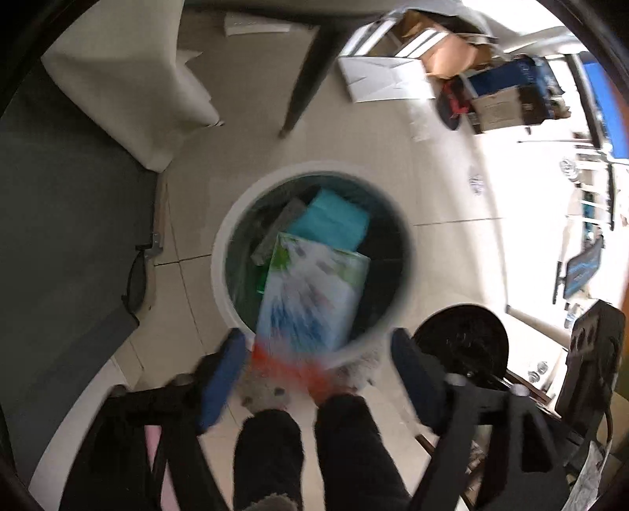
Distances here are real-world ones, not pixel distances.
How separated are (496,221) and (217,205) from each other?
33.46 inches

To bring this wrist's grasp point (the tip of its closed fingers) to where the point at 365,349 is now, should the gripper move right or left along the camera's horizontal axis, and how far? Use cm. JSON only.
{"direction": "right", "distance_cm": 6.3}

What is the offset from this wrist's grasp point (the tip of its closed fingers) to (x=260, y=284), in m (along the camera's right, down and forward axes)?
(-0.083, 0.001, 0.236)

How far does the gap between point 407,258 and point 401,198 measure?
0.320 meters

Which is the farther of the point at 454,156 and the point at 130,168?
the point at 454,156

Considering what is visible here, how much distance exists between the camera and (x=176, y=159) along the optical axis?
40.5 cm

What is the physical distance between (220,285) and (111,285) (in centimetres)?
23.1

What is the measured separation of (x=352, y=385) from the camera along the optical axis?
52.8 centimetres

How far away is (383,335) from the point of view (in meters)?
0.287

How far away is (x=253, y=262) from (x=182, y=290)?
8.50 inches

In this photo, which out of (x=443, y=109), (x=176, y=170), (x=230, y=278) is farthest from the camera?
(x=443, y=109)

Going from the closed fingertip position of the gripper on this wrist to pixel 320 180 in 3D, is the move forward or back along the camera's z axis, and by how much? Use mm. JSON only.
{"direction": "forward", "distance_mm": 138}

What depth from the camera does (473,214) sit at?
0.618m

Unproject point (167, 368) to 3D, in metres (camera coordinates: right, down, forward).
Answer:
(-0.371, 0.269, 0.482)

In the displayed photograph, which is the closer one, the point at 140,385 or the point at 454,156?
the point at 140,385

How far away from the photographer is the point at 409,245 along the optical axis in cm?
27.4

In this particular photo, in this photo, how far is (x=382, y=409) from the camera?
2.313ft

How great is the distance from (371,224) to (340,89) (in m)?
0.379

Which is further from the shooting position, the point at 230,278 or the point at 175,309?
the point at 175,309

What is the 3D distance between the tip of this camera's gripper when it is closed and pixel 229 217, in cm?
14.9

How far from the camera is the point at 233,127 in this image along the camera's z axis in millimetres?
423

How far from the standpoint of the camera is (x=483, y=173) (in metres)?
0.601

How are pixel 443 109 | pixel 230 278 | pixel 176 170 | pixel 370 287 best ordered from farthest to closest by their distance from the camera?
pixel 443 109
pixel 176 170
pixel 370 287
pixel 230 278

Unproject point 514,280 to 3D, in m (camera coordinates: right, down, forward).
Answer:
(0.839, 0.080, 0.752)

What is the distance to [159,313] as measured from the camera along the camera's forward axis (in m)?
0.454

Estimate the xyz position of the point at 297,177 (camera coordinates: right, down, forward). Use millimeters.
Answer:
(-19, -88, 243)

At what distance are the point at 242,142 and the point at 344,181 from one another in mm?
289
